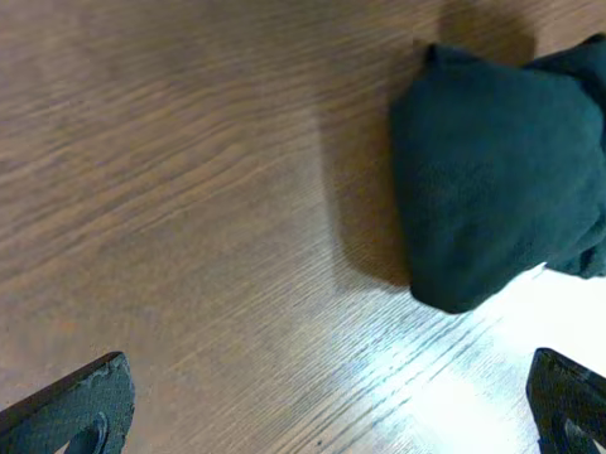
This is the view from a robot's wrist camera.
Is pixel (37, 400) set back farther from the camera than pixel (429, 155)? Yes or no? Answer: no
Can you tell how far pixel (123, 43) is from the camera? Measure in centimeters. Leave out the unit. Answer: 17.8
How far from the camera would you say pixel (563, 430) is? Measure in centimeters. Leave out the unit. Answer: 7.9
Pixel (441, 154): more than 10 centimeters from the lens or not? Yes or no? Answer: yes
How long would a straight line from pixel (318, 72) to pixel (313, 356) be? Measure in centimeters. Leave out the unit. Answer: 15.1
